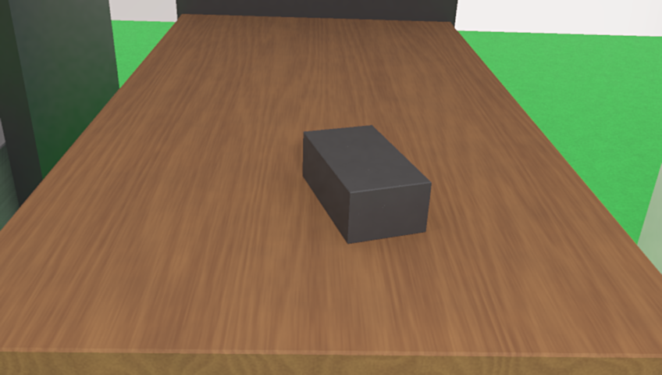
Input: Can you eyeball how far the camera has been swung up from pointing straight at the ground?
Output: 63 degrees.
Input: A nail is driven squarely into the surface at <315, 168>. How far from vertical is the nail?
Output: 90 degrees.
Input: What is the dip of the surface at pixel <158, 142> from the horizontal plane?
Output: 0 degrees.
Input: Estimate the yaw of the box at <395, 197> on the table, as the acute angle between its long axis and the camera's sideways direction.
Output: 71 degrees.
